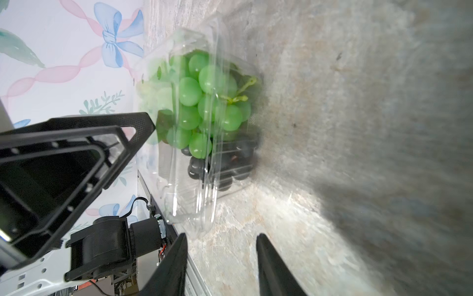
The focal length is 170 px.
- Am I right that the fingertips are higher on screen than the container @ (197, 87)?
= Nope
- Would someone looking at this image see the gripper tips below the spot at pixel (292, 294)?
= Nope
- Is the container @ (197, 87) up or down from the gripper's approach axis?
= up
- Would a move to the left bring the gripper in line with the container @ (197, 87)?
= Yep
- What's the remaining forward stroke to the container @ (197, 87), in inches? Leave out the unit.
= 2.4
